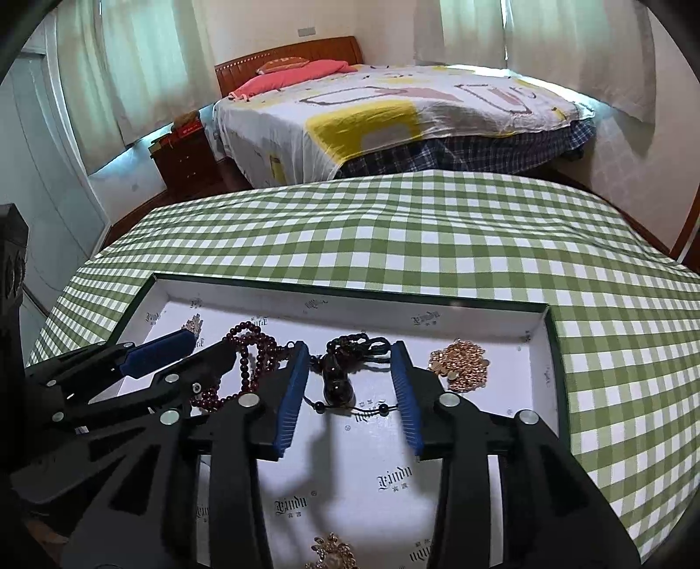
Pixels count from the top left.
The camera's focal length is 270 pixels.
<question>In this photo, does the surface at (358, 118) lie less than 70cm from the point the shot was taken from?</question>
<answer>yes</answer>
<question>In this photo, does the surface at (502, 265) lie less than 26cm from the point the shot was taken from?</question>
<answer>yes</answer>
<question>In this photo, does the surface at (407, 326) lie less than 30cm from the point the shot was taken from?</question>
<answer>yes</answer>
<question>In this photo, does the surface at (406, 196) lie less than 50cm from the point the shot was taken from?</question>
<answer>yes</answer>
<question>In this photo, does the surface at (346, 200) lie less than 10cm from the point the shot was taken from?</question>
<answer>no</answer>
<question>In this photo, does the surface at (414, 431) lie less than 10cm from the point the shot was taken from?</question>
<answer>yes</answer>
